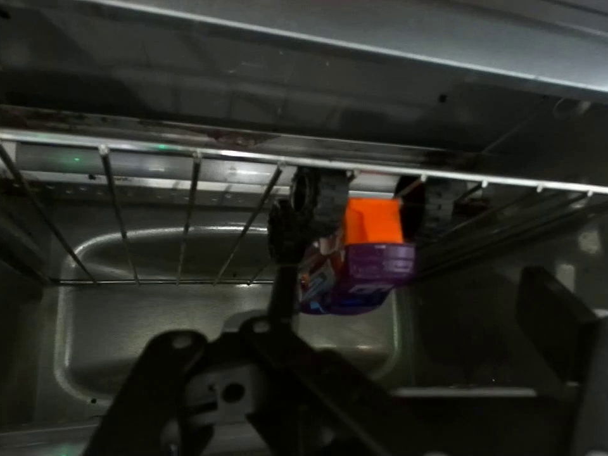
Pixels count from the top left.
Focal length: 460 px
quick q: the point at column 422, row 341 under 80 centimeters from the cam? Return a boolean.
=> true
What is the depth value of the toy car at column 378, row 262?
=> 14.8 centimeters
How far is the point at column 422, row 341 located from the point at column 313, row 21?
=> 26.3 centimeters
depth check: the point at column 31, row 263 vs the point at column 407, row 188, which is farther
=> the point at column 31, row 263
